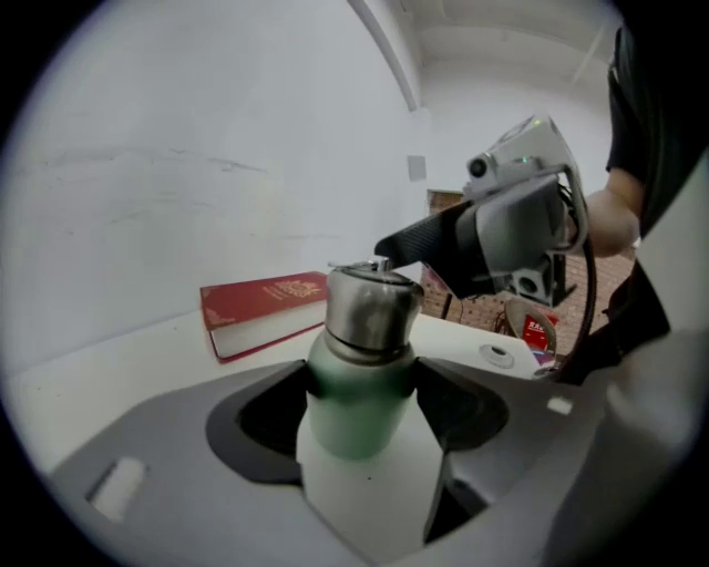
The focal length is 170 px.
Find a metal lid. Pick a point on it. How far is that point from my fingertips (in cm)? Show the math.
Where the fingertips would meet: at (367, 358), depth ≈ 11.0 cm
Metal lid: at (372, 306), depth ≈ 8.5 cm
Forward = object depth - fingertip depth = 8.5 - 11.0 = -2.5 cm
Right of the fingertips ≈ 0.0 cm
Down from the fingertips ≈ -4.1 cm
Distance = √(forward² + right² + down²) = √((-2.5)² + 0.0² + (-4.1)²) = 4.8 cm
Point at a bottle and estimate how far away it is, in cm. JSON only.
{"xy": [360, 361], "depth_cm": 8.9}
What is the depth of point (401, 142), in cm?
100.6
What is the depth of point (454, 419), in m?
0.068
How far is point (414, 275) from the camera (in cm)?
158.1
